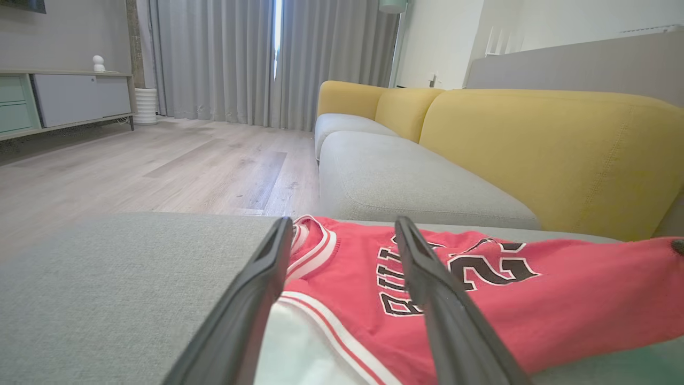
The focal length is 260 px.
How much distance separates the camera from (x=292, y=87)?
11.166ft

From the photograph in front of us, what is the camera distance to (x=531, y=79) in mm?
1209

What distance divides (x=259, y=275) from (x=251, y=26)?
385.2 centimetres

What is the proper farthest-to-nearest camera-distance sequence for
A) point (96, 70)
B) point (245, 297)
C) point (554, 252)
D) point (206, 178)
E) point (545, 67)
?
point (96, 70) > point (206, 178) > point (545, 67) > point (554, 252) > point (245, 297)

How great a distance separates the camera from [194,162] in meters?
1.77

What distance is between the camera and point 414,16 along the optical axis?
107.95 inches

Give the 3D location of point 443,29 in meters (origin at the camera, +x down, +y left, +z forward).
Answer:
(-1.408, -0.821, 2.069)

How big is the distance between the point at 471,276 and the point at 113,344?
313 mm

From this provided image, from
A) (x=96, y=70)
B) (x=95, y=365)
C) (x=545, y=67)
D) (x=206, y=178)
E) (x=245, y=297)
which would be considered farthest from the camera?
(x=96, y=70)

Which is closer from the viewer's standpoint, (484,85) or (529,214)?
(529,214)

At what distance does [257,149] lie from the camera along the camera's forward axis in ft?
7.57

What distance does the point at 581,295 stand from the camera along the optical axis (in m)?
0.20

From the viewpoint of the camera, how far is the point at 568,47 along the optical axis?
1017mm

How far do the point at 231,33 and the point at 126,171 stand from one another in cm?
247.7

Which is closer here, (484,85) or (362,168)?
(362,168)

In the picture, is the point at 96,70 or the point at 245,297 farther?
the point at 96,70

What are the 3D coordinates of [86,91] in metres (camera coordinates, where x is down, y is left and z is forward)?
(-0.818, 1.860, 1.810)

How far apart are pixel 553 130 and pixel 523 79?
718 mm

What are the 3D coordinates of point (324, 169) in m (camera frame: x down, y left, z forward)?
(-0.152, 0.077, 1.148)

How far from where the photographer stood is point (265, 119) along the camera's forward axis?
11.519ft

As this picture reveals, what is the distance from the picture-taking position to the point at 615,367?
210mm

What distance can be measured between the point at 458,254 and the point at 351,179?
481mm

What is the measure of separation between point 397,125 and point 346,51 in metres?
1.90
